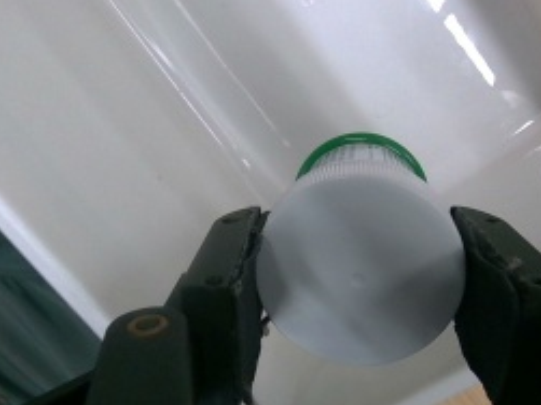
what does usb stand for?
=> universal serial bus
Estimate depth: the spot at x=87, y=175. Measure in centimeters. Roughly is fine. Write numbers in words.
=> sixteen centimetres
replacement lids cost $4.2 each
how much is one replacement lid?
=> $4.2
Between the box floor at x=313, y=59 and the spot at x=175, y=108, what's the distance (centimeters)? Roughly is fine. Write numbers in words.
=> seven centimetres
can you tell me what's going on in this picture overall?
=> a black two-fingered gripper is holding a round container with a pale lid and a bit of green showing behind it. underneath is a shiny white tray or bin, with something dark green past its edge at the lower left.
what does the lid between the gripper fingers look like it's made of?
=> plastic
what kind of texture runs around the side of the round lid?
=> fine ridges
